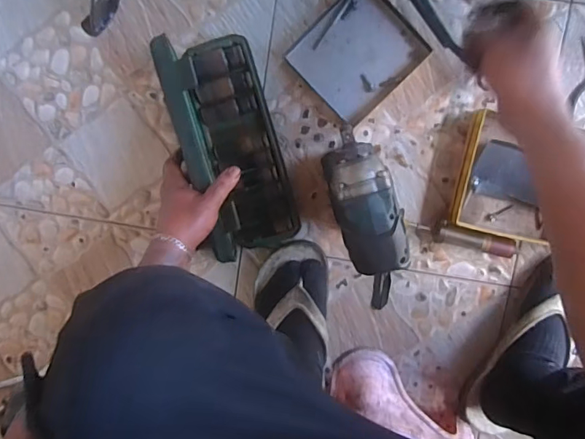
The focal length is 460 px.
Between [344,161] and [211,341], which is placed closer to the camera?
[211,341]

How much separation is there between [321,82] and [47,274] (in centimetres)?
50.9

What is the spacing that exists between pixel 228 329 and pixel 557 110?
0.298m

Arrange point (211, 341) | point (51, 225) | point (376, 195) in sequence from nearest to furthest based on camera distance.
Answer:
point (211, 341), point (376, 195), point (51, 225)

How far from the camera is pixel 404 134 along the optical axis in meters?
0.667

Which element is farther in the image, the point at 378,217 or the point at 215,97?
the point at 215,97

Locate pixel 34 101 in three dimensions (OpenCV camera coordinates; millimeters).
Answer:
(-381, -175, 705)

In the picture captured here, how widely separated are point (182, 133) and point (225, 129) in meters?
0.101

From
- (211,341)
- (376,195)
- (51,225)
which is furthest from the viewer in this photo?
(51,225)

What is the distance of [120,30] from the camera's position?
67.7 centimetres

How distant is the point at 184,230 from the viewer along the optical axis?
1.784 feet

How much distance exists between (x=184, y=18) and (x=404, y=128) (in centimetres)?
35.3

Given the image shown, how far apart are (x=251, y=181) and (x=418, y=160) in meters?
0.243

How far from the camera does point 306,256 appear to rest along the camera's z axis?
681 millimetres

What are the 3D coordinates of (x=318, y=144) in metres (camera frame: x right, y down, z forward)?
(0.039, -0.109, 0.678)

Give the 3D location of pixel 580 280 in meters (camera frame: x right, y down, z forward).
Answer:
(0.215, 0.045, 0.339)

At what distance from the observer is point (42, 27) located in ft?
2.282

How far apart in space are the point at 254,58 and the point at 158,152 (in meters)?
0.198

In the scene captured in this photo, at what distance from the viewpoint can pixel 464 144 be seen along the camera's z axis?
2.156ft

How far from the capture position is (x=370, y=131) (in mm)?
668

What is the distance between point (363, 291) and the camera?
2.292ft

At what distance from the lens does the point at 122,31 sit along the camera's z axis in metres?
0.676

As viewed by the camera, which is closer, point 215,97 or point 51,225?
point 215,97
